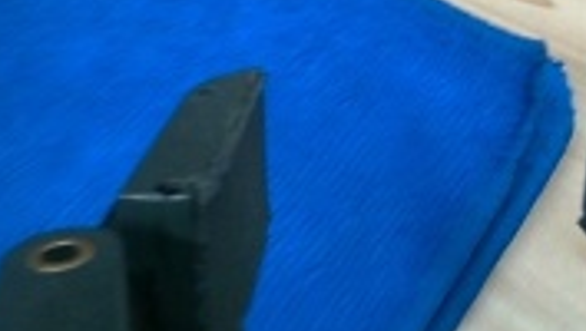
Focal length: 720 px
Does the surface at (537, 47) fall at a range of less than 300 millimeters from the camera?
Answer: yes
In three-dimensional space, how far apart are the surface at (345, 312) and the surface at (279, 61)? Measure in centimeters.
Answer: about 6.0 centimeters
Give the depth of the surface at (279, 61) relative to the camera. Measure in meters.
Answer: about 0.170 meters
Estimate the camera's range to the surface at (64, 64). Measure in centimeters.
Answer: about 17.5 centimeters
